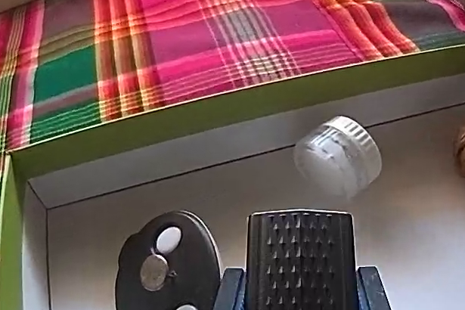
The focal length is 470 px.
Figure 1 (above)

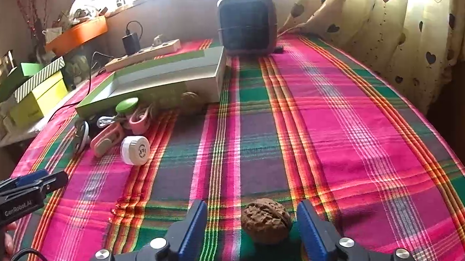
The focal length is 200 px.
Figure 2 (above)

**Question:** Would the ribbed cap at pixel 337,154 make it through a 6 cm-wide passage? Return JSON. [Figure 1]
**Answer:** {"estimate": true}

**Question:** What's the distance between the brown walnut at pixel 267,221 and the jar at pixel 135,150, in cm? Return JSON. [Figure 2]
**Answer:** {"estimate_cm": 12.6}

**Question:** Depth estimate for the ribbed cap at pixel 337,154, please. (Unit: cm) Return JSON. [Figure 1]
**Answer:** {"estimate_cm": 14.9}

